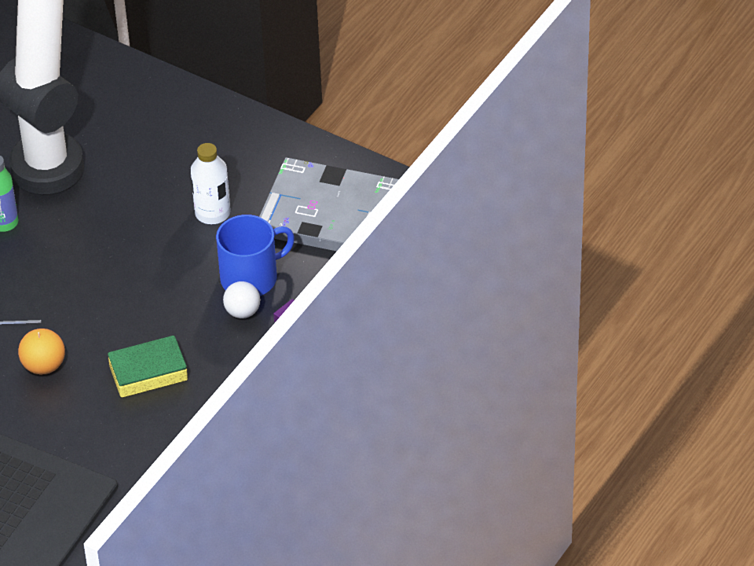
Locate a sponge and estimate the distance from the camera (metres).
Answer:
(148, 366), 4.592 metres

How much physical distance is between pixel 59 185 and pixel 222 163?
0.938 feet

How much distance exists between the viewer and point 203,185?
187.83 inches

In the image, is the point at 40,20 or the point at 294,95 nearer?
the point at 40,20

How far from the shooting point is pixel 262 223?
4712 mm

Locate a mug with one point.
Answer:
[250,251]

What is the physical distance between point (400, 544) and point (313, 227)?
52.8 cm

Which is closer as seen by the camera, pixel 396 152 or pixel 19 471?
pixel 19 471

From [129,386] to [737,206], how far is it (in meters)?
1.745

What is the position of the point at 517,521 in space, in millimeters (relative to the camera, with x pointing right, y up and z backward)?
(235, -397, -5074)

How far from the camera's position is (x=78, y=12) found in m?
5.724

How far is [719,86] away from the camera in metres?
6.149

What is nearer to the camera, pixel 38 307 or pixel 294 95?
pixel 38 307

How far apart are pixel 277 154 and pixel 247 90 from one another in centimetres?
101.4

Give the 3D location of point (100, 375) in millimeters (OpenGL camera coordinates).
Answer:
(-419, -140, -4625)

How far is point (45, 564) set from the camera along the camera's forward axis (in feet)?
14.332

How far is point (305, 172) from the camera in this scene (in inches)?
191.95

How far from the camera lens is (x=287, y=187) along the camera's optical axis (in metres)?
4.854

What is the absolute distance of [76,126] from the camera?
4.991 metres
